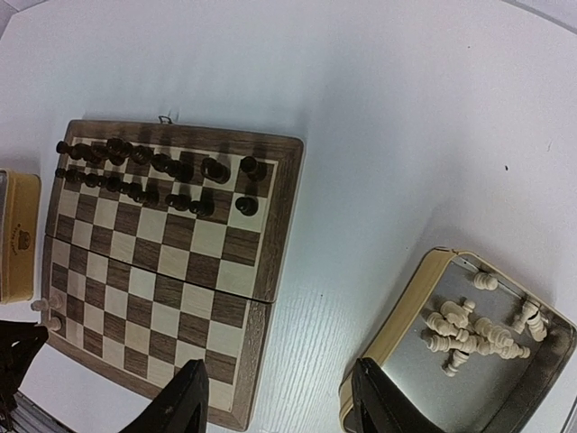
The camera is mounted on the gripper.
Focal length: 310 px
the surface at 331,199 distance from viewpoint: 28.1 cm
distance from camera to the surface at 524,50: 25.5 cm
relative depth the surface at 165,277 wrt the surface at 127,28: -6.0 cm
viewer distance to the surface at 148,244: 27.9 cm
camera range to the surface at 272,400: 27.7 cm
